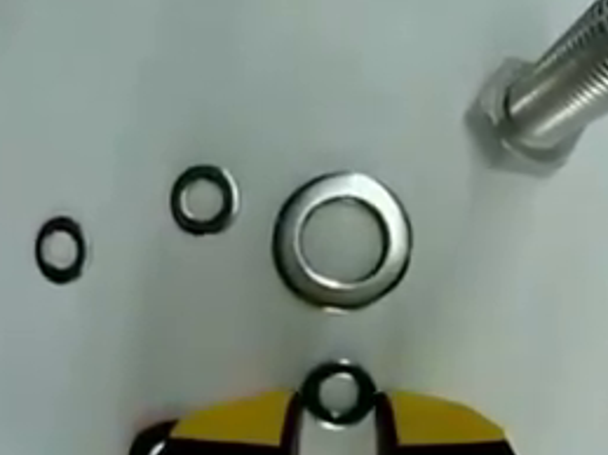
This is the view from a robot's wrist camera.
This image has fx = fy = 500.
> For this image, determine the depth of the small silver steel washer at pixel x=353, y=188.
13.2 cm.
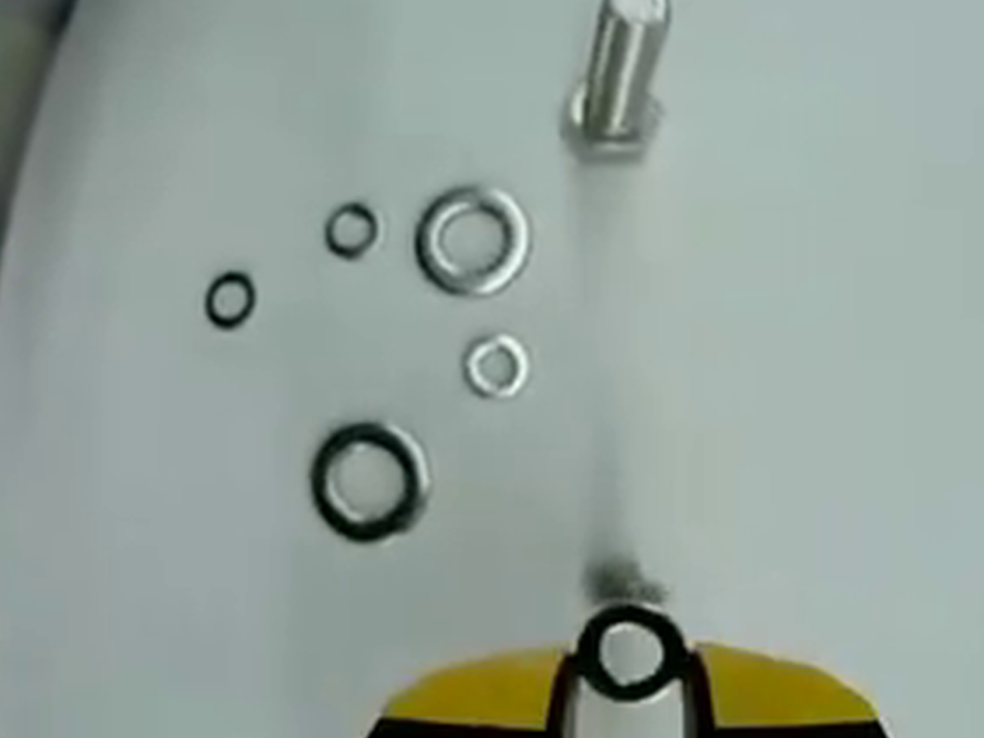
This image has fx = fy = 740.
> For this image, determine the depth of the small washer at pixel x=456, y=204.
23.4 cm.
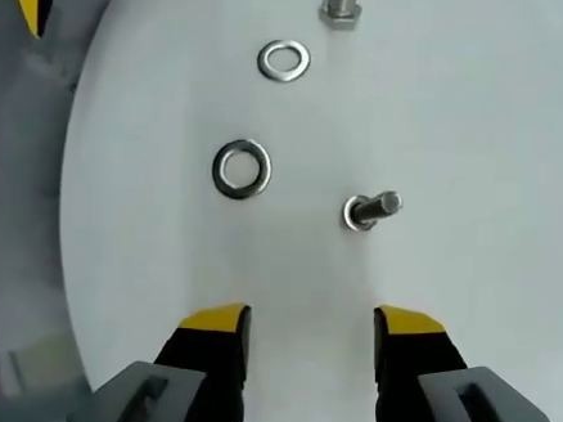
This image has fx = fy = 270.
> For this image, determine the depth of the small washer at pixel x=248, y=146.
16.2 cm.
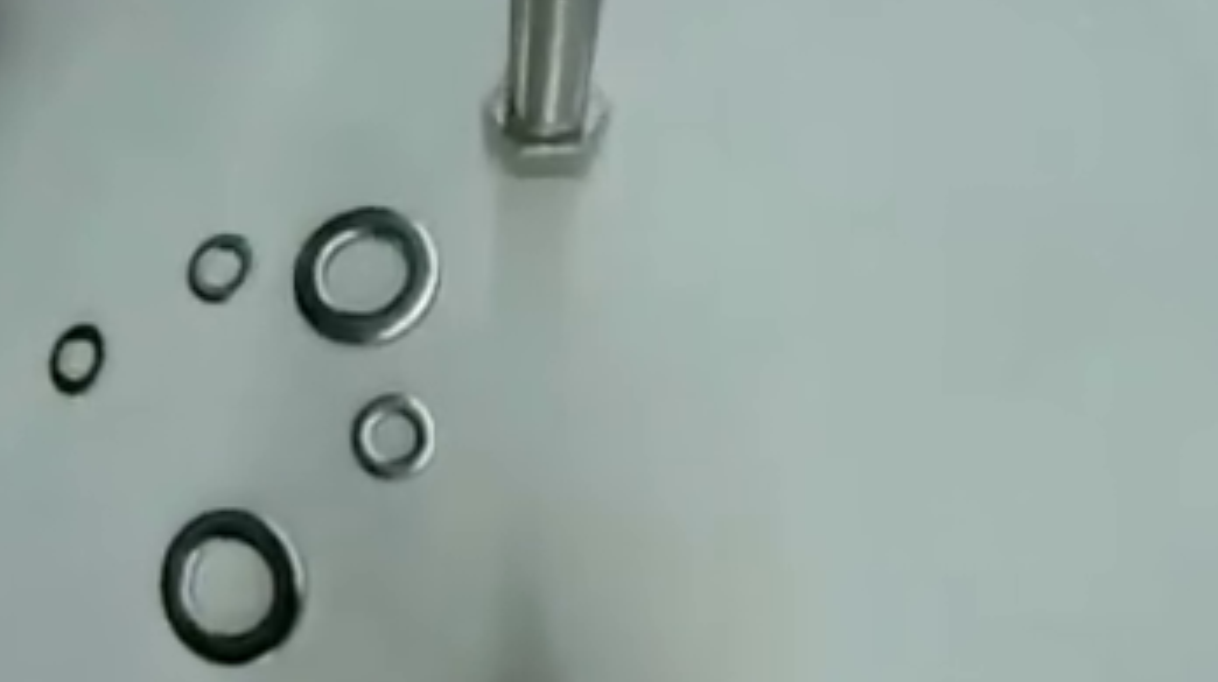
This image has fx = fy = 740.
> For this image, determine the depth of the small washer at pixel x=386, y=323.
17.4 cm.
